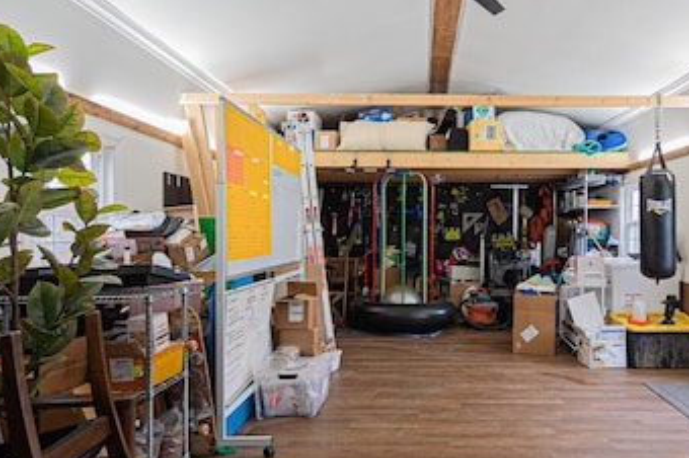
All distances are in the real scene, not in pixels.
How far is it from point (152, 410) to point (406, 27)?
336 centimetres

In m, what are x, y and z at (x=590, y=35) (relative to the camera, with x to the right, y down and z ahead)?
(2.03, -1.58, 3.55)

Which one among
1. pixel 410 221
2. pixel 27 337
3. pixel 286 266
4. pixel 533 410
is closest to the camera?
pixel 27 337

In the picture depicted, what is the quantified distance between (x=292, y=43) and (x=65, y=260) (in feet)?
7.83

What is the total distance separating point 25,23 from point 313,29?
6.08 ft

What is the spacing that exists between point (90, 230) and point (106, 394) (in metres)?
0.66

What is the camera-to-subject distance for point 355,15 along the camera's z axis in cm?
376

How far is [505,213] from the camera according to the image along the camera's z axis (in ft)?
24.3

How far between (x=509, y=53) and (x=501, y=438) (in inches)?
133

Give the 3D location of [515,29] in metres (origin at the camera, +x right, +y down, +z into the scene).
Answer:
(1.47, -1.68, 3.78)

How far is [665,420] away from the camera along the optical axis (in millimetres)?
2767

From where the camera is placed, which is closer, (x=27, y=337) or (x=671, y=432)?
(x=27, y=337)

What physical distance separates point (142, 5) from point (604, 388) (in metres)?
4.41

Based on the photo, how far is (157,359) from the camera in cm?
244

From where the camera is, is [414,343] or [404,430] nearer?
[404,430]

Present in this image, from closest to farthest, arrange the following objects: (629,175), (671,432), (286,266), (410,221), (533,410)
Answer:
(671,432) → (533,410) → (286,266) → (629,175) → (410,221)

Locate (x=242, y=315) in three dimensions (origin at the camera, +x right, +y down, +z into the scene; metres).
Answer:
(-0.58, 0.53, 3.03)

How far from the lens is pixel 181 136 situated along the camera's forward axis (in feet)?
15.2

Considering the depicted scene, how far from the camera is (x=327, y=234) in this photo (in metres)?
8.01

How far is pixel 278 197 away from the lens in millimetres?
3620

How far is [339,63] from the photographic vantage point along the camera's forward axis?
4.73 metres

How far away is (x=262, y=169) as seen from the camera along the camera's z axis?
329 cm
